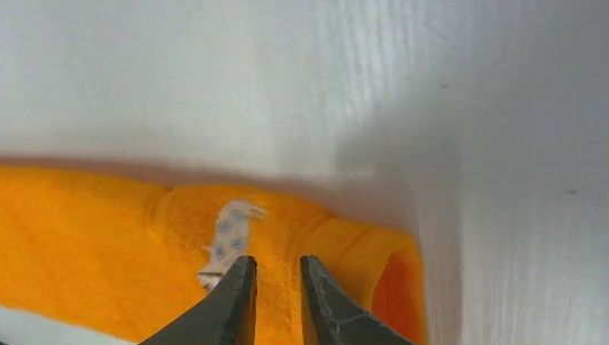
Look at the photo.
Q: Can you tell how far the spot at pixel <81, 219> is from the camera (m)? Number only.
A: 0.233
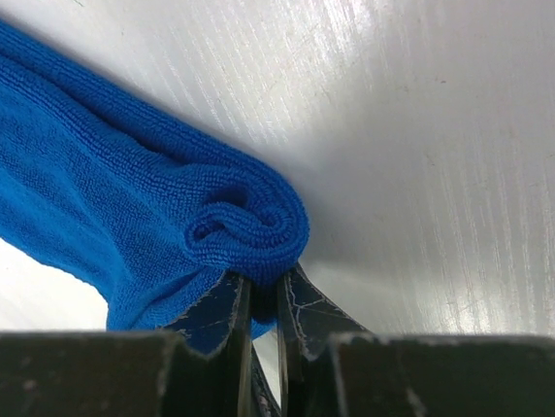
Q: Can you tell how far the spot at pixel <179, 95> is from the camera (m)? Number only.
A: 0.126
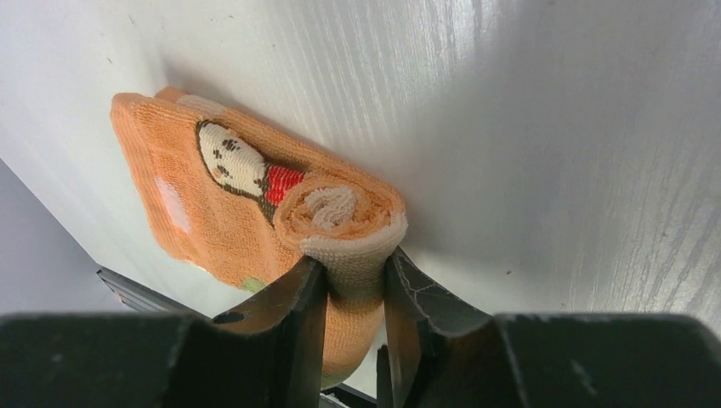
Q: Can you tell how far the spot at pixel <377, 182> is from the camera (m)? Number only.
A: 0.137
